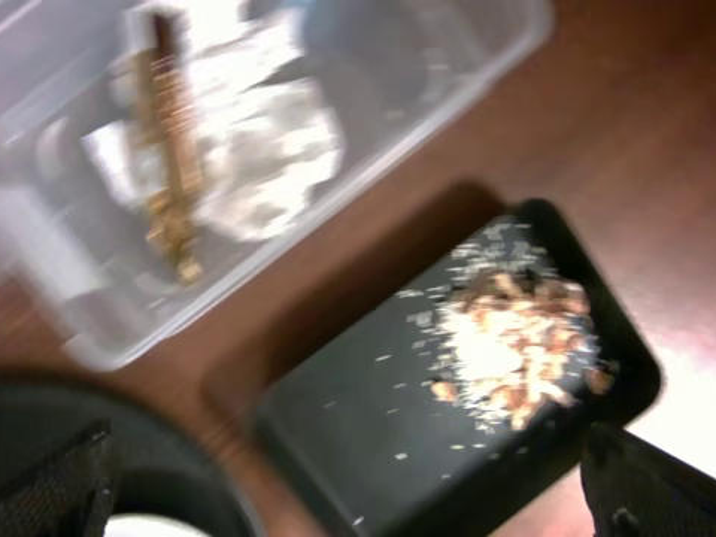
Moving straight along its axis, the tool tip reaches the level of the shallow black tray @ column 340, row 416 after 21.9cm.
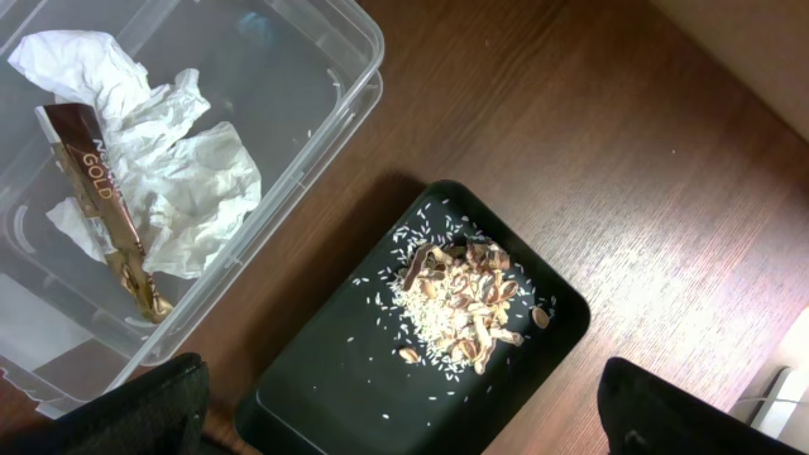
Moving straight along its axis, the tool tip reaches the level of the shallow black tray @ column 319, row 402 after 19.7cm.
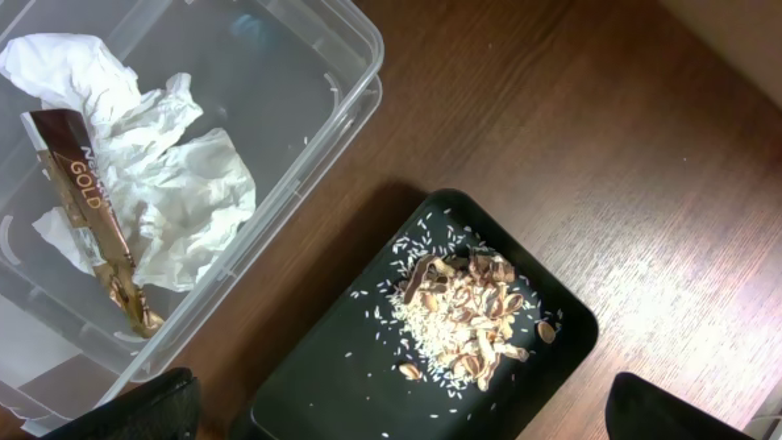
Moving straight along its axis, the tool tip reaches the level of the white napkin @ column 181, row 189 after 23.7cm.
